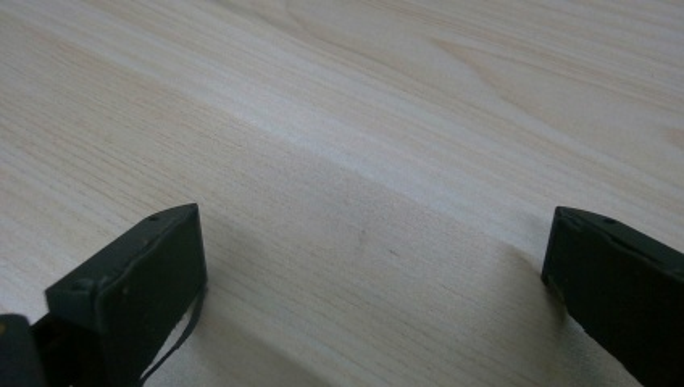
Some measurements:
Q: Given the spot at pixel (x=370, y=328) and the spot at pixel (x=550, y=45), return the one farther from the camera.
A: The spot at pixel (x=550, y=45) sits farther back.
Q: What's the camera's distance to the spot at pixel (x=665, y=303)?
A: The spot at pixel (x=665, y=303) sits about 0.057 meters away.
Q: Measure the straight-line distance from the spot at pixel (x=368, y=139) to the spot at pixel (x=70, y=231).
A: Approximately 0.097 meters.
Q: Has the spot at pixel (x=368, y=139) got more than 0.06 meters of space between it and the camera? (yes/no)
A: yes
